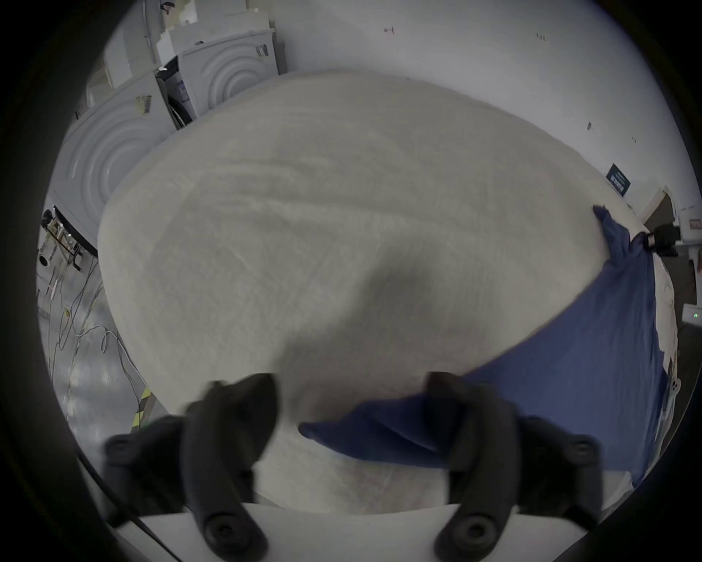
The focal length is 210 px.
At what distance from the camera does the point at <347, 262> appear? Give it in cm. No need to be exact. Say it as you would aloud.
Fourteen centimetres
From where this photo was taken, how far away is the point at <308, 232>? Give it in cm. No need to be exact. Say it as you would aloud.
Sixteen centimetres
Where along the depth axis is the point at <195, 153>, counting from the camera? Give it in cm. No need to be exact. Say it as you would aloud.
Twenty-six centimetres
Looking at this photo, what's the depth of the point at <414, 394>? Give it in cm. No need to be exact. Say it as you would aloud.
Ten centimetres
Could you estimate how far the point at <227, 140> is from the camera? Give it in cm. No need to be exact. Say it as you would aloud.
Twenty-seven centimetres
